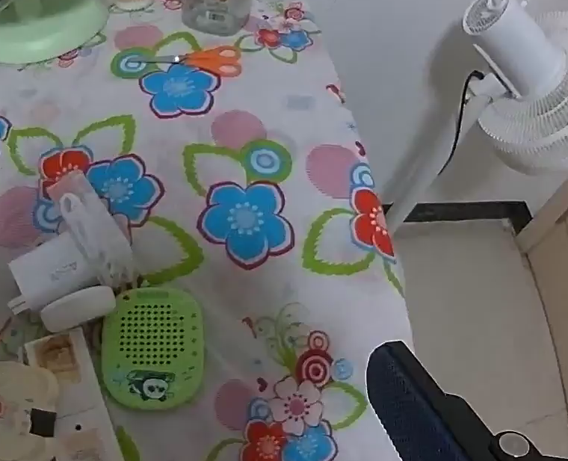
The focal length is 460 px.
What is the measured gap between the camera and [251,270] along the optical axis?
0.365 meters

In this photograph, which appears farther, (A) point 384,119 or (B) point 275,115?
(A) point 384,119

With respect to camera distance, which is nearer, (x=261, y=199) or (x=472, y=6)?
(x=261, y=199)

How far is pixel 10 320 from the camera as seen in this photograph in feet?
0.998

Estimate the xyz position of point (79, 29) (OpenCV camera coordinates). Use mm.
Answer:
(-235, -244, 474)

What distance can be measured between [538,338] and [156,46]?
1319 millimetres

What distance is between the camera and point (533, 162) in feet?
2.040

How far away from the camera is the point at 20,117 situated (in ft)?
1.333

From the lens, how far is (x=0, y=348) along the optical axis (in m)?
0.291

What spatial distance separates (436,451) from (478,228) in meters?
1.446

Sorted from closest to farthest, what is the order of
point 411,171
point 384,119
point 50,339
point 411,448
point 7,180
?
1. point 411,448
2. point 50,339
3. point 7,180
4. point 384,119
5. point 411,171

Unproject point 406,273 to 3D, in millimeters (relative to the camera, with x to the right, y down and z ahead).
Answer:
(354, 122, 1280)

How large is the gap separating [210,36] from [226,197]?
240mm

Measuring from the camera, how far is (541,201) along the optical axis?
1.310 meters

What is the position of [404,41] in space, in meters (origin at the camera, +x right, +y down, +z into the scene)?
(0.228, -0.325, 0.751)

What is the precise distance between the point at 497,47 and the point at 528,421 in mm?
1042

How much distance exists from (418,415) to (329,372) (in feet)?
0.826

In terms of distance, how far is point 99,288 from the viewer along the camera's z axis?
29.6 cm

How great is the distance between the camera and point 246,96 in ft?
1.530

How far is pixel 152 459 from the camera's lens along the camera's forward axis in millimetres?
278

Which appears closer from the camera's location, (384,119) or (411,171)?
(384,119)

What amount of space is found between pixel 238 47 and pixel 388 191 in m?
0.719

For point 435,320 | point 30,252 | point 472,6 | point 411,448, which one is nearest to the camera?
point 411,448
